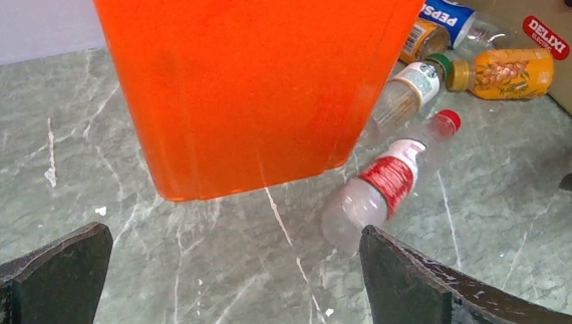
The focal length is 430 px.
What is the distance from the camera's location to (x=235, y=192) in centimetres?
48.0

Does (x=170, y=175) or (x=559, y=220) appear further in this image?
(x=559, y=220)

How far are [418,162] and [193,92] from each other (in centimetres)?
24.7

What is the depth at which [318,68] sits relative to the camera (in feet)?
1.18

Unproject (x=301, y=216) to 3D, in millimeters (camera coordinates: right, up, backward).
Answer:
(16, -60, -476)

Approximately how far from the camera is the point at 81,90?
0.55 meters

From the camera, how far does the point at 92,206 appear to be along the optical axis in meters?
0.45

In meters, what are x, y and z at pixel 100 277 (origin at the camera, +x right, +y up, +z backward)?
(-0.060, -0.038, -0.135)

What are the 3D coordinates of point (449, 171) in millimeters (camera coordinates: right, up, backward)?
(194, -11, -535)

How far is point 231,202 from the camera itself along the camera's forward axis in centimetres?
47.6

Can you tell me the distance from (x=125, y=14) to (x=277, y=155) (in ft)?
0.72

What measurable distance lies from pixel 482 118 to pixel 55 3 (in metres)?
0.57

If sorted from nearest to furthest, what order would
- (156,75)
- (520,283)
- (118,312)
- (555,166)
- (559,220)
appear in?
(156,75) < (118,312) < (520,283) < (559,220) < (555,166)

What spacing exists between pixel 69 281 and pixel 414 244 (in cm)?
41.4

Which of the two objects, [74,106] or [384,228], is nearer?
[384,228]

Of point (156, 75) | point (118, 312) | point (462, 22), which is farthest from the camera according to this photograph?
point (462, 22)

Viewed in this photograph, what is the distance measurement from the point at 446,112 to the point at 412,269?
19.18 inches

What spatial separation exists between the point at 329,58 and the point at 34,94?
40.2 cm

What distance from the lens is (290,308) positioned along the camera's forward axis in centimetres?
41.3

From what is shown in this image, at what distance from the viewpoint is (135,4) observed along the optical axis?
0.26 m

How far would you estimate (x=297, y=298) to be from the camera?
419mm

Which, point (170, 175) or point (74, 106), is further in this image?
point (74, 106)

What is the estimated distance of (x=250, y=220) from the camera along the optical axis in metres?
0.47
